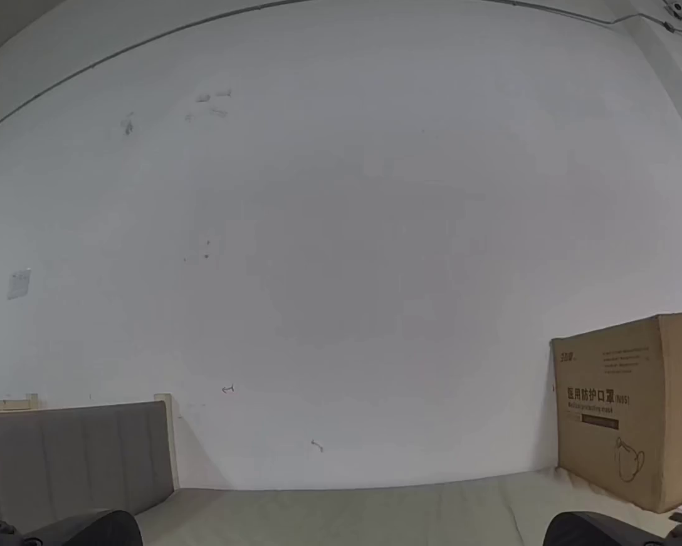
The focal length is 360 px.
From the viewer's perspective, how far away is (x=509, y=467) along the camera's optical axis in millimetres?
1104

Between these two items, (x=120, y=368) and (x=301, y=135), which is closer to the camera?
(x=120, y=368)

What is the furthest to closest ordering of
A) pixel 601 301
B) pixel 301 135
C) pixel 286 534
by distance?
1. pixel 301 135
2. pixel 601 301
3. pixel 286 534

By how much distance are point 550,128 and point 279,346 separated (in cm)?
165.1

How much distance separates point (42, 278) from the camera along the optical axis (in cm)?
152.1

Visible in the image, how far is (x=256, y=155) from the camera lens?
5.179ft

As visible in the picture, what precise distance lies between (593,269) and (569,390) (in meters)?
0.572

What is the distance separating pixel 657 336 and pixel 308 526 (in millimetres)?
1040

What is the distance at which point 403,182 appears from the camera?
1.476 metres

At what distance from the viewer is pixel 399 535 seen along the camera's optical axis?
2.277 ft

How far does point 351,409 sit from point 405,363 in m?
0.261

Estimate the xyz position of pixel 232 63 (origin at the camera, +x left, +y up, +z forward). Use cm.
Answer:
(60.6, 123.0, 180.2)

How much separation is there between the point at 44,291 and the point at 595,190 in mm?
2822

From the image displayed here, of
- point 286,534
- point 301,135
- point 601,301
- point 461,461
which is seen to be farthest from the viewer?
point 301,135

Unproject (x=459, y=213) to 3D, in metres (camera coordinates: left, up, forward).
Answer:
(-0.481, 0.257, 1.416)

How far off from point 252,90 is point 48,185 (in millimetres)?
1378

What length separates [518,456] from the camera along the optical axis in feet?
3.655

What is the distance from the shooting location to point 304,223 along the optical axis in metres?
1.454

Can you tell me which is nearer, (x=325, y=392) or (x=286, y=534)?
(x=286, y=534)

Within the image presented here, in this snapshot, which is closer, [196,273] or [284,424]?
[284,424]

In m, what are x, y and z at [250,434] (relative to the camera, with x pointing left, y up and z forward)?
(0.349, -0.600, 1.222)

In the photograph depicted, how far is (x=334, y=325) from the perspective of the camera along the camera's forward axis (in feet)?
4.328

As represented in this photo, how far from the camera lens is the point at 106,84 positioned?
1914 millimetres
